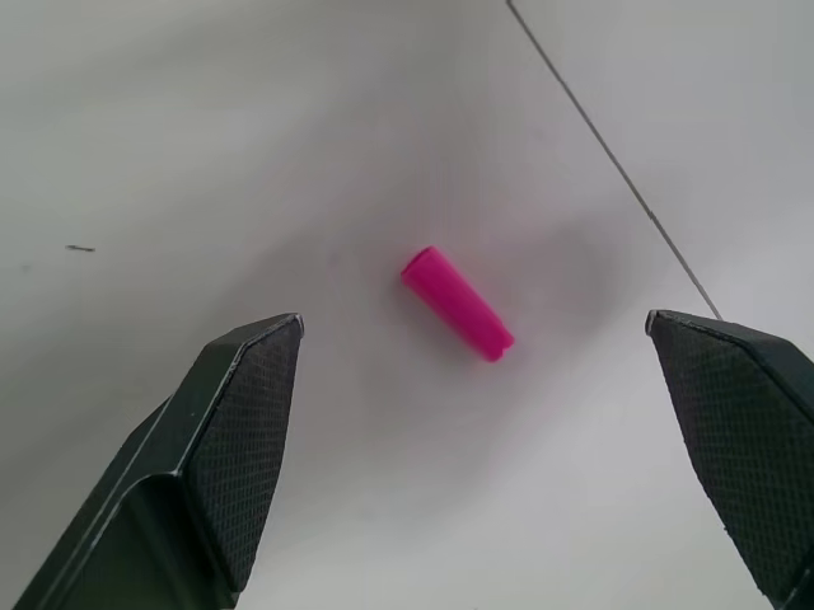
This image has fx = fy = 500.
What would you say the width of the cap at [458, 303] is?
12 millimeters

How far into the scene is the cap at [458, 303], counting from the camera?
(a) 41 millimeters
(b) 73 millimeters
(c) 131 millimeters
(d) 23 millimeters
(c)

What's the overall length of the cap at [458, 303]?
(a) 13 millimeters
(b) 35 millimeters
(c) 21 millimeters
(b)

